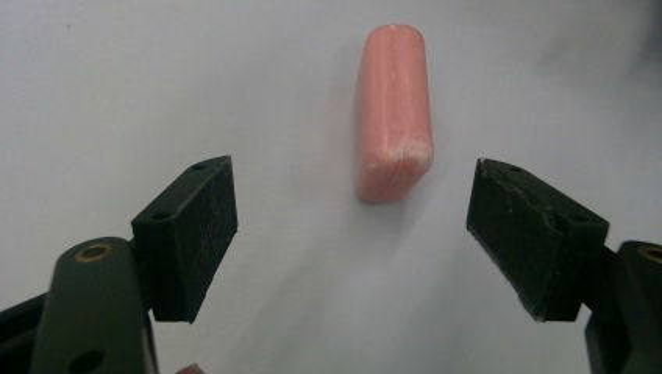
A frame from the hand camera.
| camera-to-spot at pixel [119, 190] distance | 184 mm |
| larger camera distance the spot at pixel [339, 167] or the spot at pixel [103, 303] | The spot at pixel [339, 167] |
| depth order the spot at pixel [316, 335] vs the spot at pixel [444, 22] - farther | The spot at pixel [444, 22] |
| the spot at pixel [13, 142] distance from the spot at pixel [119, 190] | 72 mm |
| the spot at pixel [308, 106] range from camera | 206 mm |
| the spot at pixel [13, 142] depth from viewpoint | 192 mm |
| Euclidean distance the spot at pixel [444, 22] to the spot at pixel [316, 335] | 217 mm |
